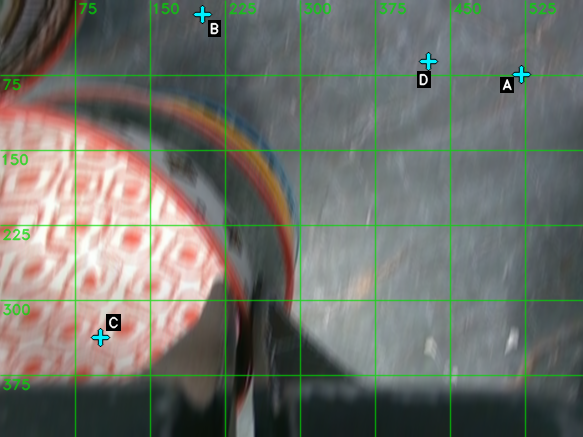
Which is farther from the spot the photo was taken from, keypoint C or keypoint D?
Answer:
keypoint D
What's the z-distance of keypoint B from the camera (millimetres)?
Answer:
about 235 mm
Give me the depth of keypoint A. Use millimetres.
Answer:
about 256 mm
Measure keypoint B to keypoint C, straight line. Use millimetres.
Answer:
about 158 mm
